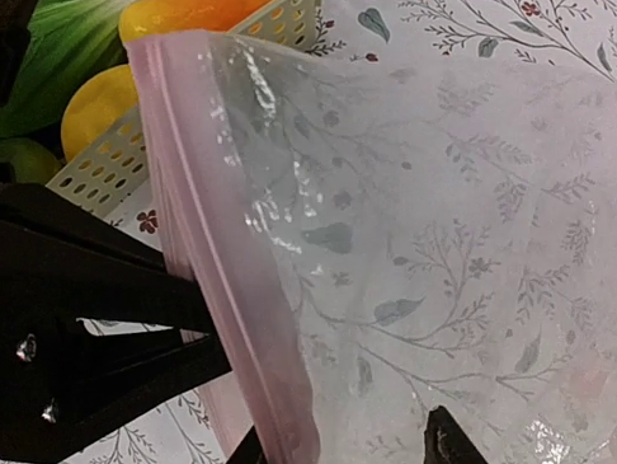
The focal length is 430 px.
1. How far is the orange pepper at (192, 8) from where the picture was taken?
8.9 in
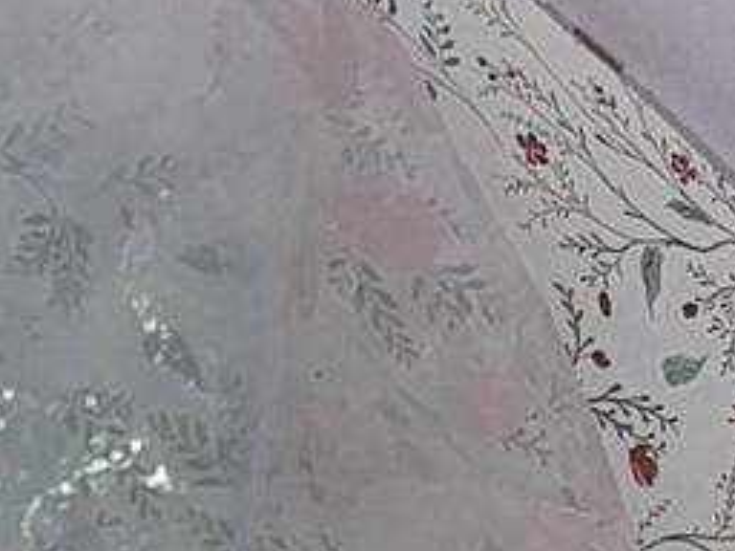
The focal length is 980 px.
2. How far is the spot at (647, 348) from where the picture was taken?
14.9 in
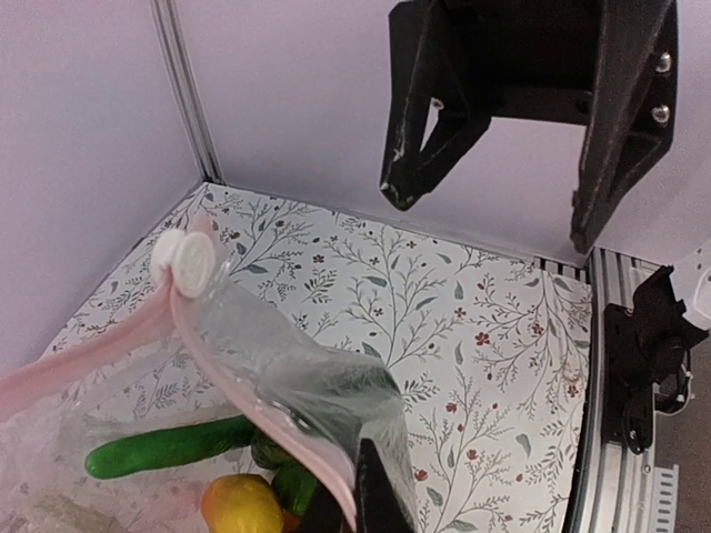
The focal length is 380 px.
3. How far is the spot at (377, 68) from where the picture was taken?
18.5 in
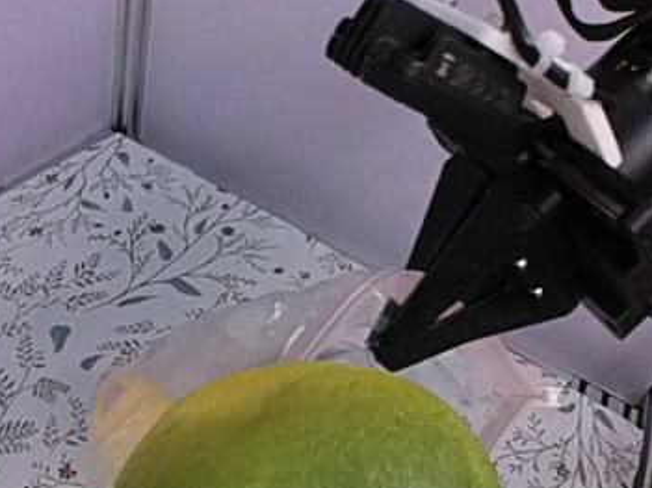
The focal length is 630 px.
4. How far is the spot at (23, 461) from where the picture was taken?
16.2 in
